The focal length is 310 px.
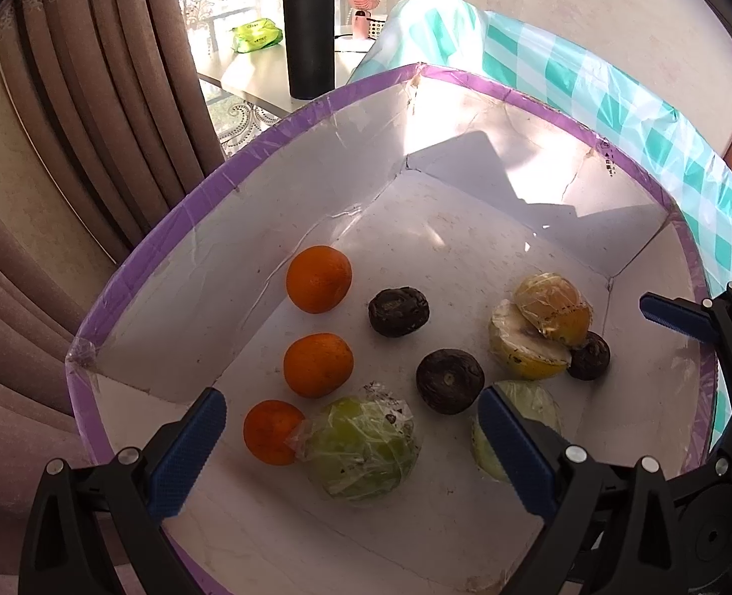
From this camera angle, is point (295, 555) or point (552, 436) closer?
point (552, 436)

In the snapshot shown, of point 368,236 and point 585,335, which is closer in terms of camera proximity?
point 585,335

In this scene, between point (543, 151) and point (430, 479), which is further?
point (543, 151)

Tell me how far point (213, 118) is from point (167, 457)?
3.941 feet

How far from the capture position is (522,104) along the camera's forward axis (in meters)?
0.18

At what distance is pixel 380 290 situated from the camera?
0.737 feet

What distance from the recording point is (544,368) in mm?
158

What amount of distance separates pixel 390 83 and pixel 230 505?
30.2 cm

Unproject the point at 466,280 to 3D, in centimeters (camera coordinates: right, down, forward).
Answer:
(7.8, -1.3, 23.1)

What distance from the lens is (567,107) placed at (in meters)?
0.33

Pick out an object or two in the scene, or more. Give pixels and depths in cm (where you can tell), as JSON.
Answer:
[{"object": "pink fan", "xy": [364, 4]}, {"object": "box", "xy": [164, 230], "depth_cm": 10.7}, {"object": "green packet", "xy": [256, 34]}, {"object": "wrapped green fruit", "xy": [362, 450], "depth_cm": 12.8}, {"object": "black cylinder", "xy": [307, 34]}]

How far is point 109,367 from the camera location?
9.8 cm

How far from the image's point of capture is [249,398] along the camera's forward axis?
0.18 metres

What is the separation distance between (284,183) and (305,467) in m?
0.15

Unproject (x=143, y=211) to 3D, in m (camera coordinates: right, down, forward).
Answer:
(-0.487, -0.193, 0.533)

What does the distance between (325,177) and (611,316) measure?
0.26 meters

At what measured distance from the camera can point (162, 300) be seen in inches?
4.71

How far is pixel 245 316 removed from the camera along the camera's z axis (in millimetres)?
191
